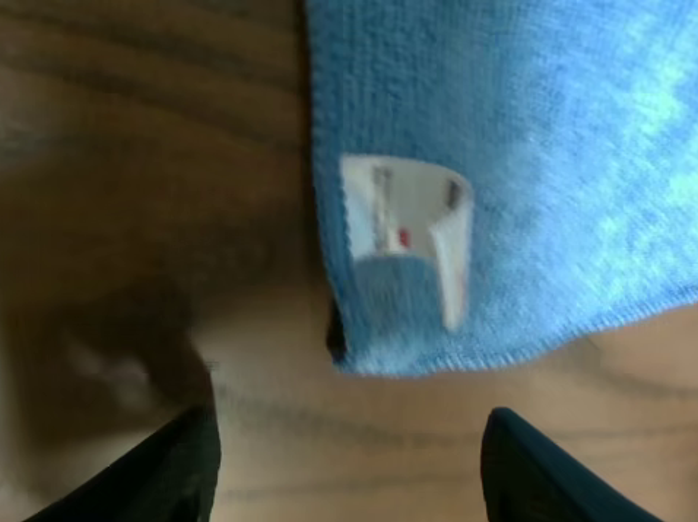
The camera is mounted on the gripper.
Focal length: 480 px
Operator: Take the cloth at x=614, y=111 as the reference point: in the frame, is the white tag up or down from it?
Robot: Down
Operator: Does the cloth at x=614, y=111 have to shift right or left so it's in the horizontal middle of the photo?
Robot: Left
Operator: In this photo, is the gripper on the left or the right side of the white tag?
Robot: Left
